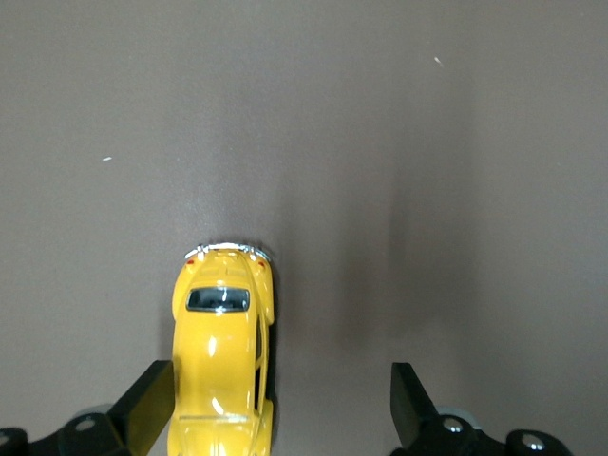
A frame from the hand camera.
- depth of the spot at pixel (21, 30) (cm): 18
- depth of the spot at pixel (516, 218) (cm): 19
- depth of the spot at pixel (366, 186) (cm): 19
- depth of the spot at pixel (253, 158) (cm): 19
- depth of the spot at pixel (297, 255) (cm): 19
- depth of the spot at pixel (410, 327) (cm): 19
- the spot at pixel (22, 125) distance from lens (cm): 18
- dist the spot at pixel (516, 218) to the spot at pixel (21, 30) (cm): 27
